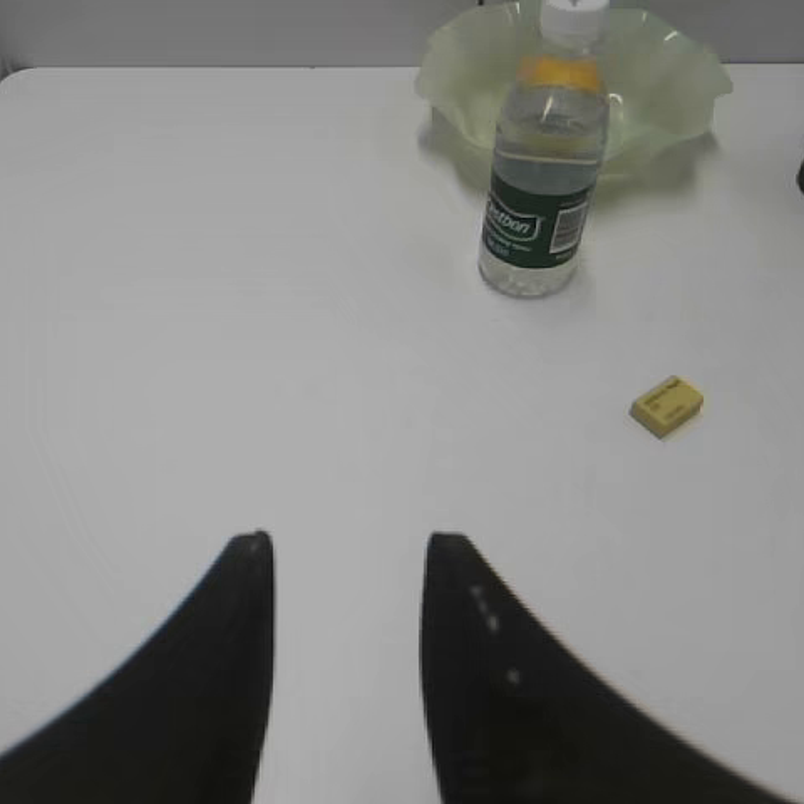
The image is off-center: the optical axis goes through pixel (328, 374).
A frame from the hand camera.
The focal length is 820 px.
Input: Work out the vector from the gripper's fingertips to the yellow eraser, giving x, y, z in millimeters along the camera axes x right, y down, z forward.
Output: 177, -16, 311
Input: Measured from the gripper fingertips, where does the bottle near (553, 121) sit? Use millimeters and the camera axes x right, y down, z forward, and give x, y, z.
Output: 113, -160, 302
